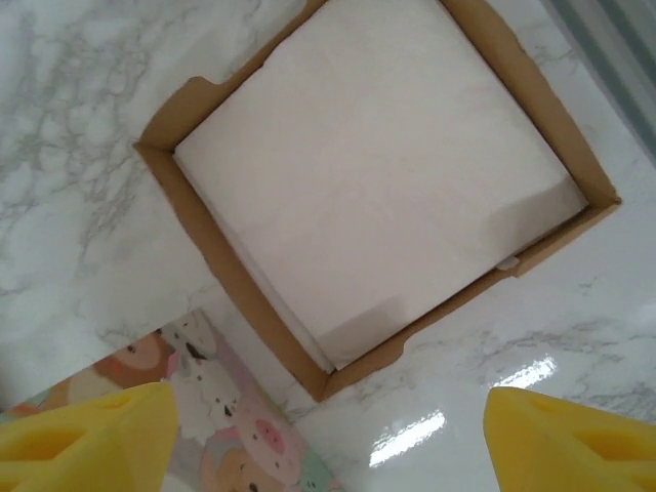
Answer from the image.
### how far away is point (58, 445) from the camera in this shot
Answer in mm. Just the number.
72

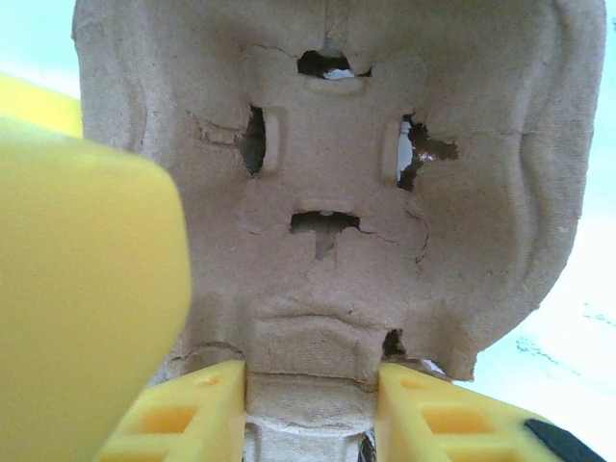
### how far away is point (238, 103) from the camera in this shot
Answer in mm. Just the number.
98

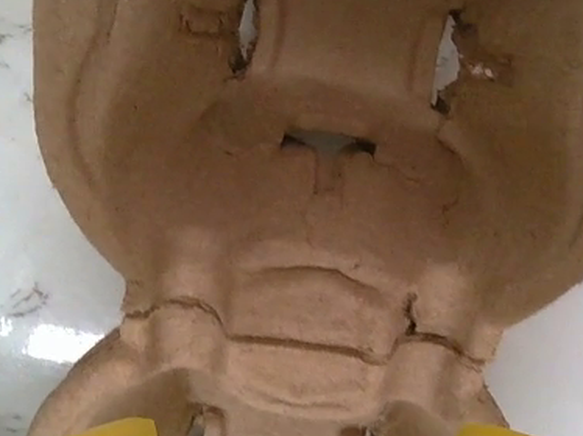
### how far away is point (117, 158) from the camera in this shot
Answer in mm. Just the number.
111

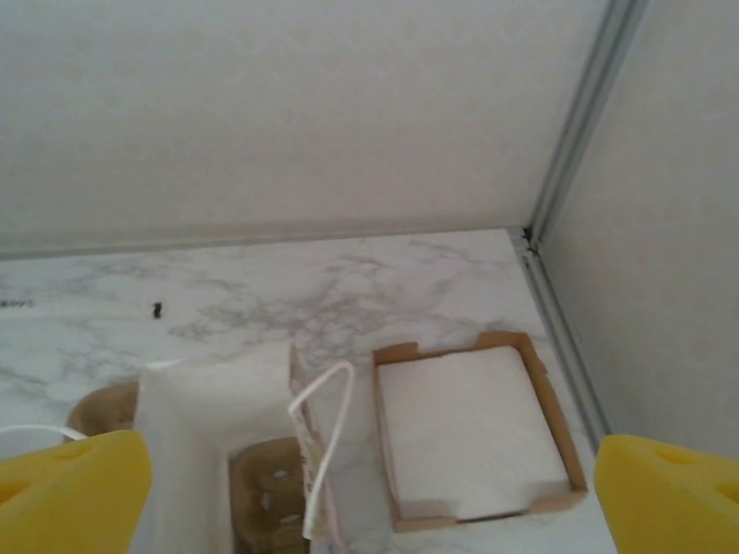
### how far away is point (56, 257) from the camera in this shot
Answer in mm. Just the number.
759

